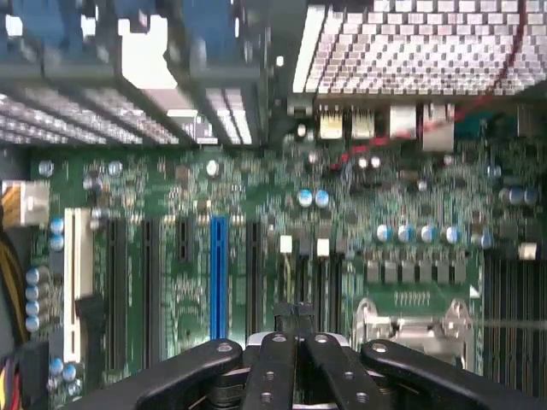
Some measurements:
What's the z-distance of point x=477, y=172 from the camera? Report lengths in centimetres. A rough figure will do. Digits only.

20

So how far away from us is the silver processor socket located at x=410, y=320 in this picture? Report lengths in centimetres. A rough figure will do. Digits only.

20

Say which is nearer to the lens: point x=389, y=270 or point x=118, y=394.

point x=118, y=394

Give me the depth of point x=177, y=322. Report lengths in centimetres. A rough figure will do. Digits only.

20

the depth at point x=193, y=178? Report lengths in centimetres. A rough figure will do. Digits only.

20

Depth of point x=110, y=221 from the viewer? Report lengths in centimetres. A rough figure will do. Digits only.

19

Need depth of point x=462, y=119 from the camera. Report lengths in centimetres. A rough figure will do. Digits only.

19

